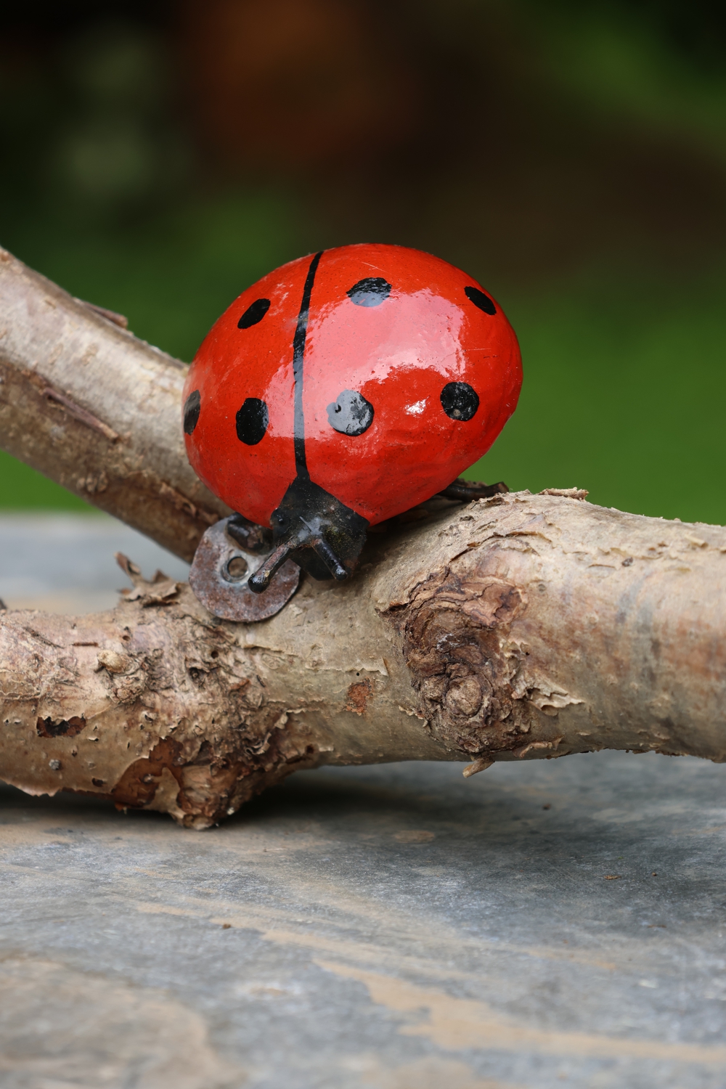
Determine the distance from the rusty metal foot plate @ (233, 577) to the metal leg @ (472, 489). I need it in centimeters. about 5.7 centimeters
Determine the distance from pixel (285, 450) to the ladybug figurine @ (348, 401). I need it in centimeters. about 1.6 centimeters
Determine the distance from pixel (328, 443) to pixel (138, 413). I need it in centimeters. about 9.2 centimeters
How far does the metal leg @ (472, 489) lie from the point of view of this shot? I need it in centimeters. about 35.0 centimeters
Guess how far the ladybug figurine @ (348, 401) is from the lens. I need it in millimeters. about 319 millimeters
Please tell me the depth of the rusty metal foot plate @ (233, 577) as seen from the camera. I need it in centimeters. about 35.8 centimeters
